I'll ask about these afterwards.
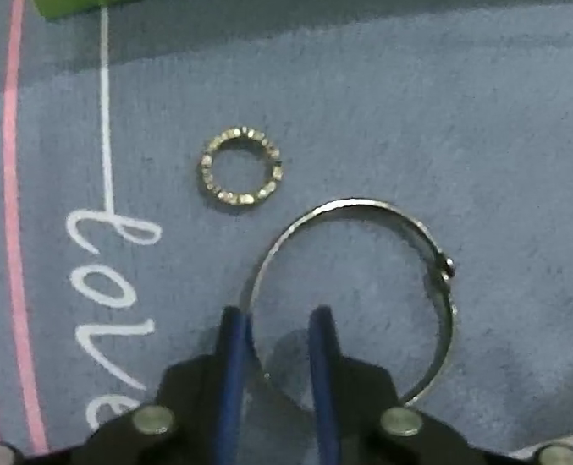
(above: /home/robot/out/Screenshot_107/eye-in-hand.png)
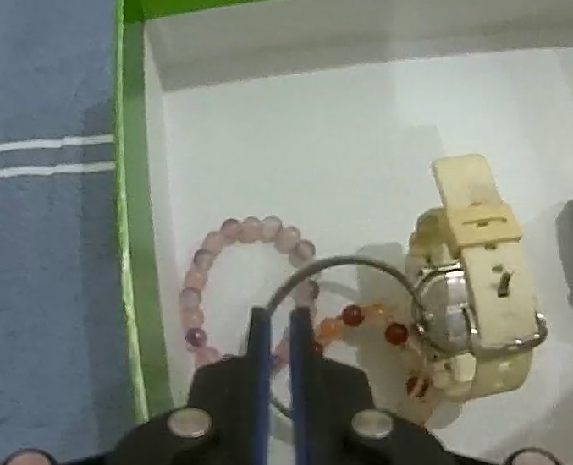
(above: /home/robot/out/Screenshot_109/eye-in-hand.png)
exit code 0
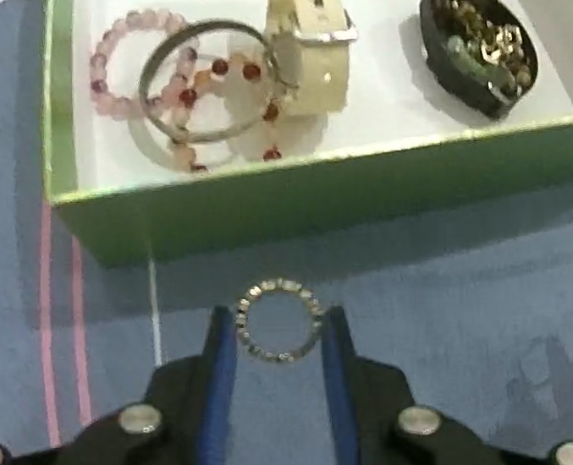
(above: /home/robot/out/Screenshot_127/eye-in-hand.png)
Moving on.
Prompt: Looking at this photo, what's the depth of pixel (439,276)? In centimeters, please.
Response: 21.7 centimetres

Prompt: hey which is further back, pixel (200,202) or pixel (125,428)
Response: Pixel (200,202)

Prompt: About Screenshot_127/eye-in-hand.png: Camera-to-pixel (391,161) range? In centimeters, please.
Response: 15.9 centimetres

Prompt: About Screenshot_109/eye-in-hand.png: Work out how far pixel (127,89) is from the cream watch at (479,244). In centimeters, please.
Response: 11.2 centimetres

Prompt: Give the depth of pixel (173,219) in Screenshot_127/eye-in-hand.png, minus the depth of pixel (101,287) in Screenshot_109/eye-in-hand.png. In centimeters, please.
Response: -3.2 centimetres

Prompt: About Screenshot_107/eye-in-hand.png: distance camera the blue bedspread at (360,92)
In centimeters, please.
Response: 15.3 centimetres

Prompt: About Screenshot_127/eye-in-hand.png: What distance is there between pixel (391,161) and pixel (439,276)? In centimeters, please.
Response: 7.9 centimetres

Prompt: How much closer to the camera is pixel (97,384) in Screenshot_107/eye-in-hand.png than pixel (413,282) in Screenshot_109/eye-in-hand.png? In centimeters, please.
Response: 4.8 centimetres

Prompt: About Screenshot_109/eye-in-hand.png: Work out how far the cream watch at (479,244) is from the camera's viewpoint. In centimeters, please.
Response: 14.2 centimetres

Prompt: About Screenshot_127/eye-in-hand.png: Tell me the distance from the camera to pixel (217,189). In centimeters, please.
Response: 14.8 centimetres

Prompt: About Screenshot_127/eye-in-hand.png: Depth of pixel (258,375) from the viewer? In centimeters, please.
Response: 19.6 centimetres

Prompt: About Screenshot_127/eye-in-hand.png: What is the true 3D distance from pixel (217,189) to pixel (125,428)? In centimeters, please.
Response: 8.4 centimetres

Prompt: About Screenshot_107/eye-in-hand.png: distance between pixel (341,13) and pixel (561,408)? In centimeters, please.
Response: 14.7 centimetres

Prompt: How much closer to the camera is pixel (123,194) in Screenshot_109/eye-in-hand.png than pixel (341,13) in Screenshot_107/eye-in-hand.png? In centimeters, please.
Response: 3.0 centimetres

